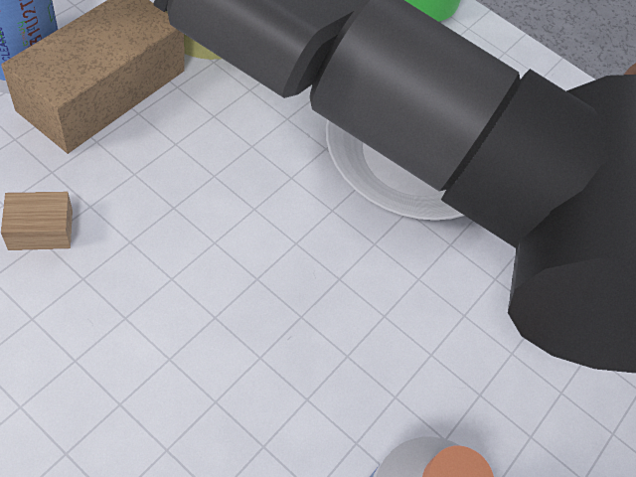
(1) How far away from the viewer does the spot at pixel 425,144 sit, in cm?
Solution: Close to 29.4 cm.
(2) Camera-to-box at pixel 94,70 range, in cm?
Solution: About 53.3 cm.
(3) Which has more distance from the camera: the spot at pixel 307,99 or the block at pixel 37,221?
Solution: I think the spot at pixel 307,99.
